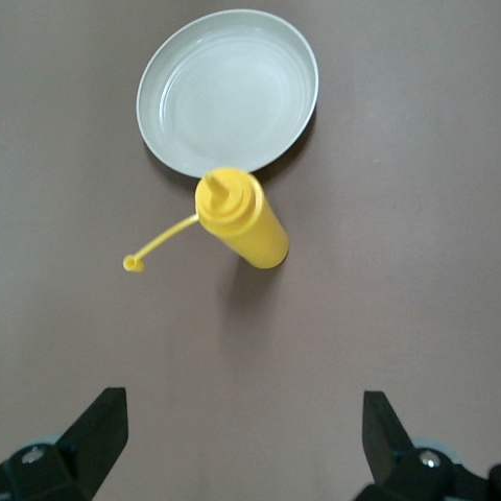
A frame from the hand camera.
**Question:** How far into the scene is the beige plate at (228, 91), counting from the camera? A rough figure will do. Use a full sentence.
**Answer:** The beige plate at (228, 91) has a depth from the camera of 44 cm.

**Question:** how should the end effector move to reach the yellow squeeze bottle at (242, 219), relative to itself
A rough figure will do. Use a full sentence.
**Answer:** Reaching the yellow squeeze bottle at (242, 219) means the fingers travel 1 cm left, 7 cm up and 11 cm forward.

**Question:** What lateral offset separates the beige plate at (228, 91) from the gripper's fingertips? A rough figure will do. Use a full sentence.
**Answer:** The arm's lateral step to align the jaws with the beige plate at (228, 91) is 4 cm left.

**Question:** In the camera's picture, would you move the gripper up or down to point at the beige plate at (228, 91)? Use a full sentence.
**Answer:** To be aimed dead at the beige plate at (228, 91), I should move in my camera view up.

